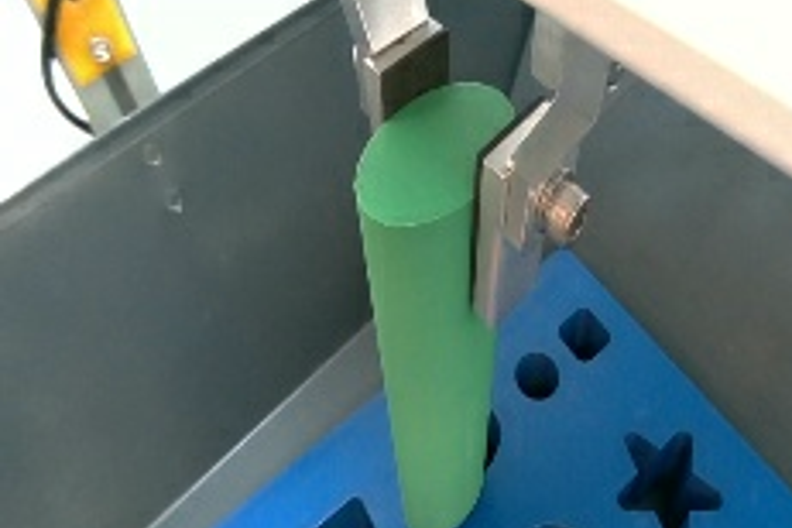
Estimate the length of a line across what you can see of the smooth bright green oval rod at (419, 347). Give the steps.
Physical size ≈ 14.7 cm
Endpoints: (406, 521), (439, 91)
Size in the image = √((439 - 406)² + (521 - 91)²) = 431 px
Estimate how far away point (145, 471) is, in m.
0.30
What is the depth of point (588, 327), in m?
0.30
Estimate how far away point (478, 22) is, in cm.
33.6
